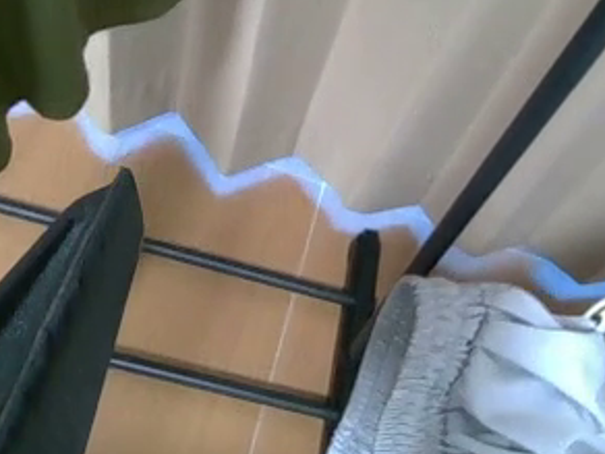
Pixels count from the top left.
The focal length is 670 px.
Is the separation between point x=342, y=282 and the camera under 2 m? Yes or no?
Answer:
Yes
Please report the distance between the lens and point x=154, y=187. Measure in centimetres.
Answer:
About 90.9 cm
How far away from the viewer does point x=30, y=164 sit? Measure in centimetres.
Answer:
About 87.5 cm
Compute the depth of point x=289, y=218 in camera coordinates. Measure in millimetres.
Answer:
About 934 mm
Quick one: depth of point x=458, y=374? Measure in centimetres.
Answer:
About 39.4 cm
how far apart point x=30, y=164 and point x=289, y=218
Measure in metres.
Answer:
About 0.341 m
